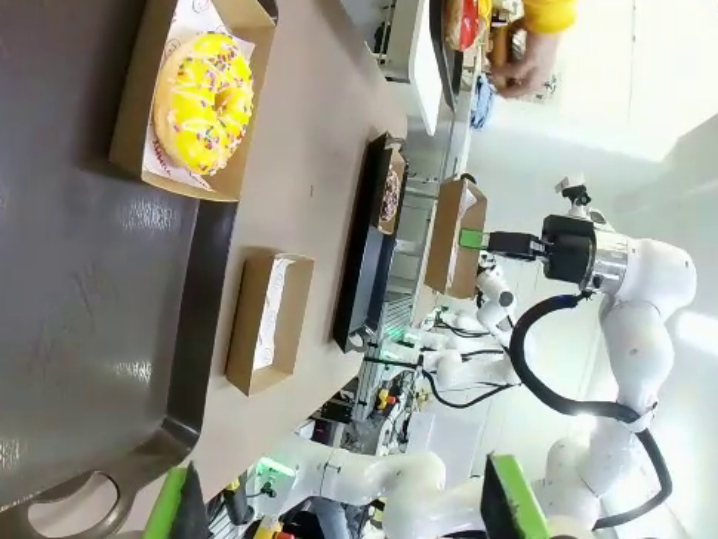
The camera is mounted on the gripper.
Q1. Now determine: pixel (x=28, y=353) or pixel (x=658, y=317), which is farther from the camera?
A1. Pixel (x=658, y=317).

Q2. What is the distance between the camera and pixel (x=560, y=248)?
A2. Approximately 64.2 centimeters.

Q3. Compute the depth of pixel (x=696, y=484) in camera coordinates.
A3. Approximately 243.6 centimeters.

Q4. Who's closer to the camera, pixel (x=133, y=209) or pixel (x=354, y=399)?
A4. Pixel (x=133, y=209).

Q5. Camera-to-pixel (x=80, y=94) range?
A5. Approximately 25.7 centimeters.

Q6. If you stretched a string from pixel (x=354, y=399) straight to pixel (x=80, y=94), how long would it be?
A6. Approximately 250.5 centimeters.

